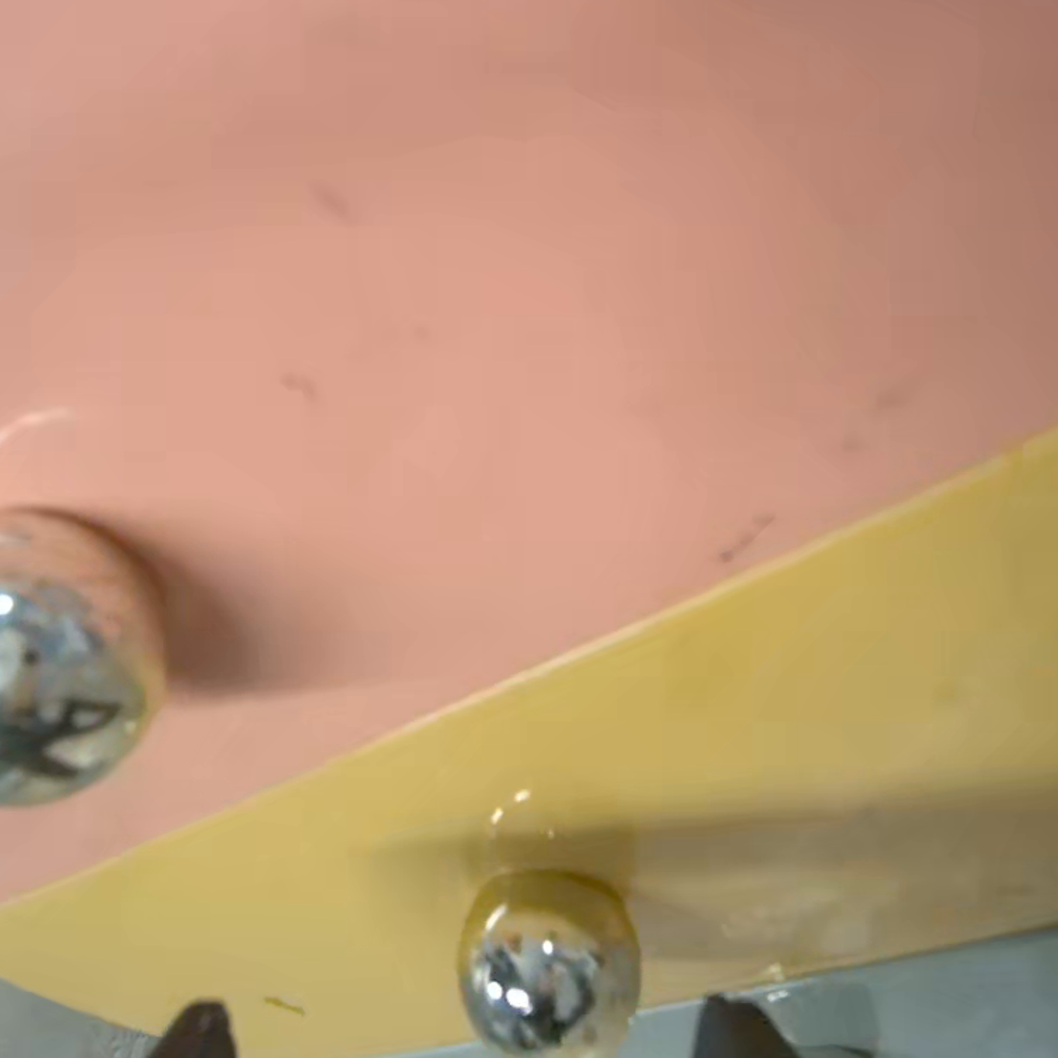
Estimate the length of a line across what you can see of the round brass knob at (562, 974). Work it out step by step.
True span ≈ 2.1 cm
Edges: (459, 974), (638, 974)
Span in the image = 638 - 459 = 179 px
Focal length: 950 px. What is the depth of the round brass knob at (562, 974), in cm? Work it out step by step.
Distance from the camera = focal length × true span / span in the image = 950 × 2.1 / 179 = 11.1 cm
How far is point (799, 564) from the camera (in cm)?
6.9
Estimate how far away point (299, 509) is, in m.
0.071
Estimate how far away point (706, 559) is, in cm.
6.9
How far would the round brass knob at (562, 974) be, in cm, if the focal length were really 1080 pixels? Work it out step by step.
Distance from the camera = focal length × true span / span in the image = 1080 × 2.1 / 179 = 12.7 cm
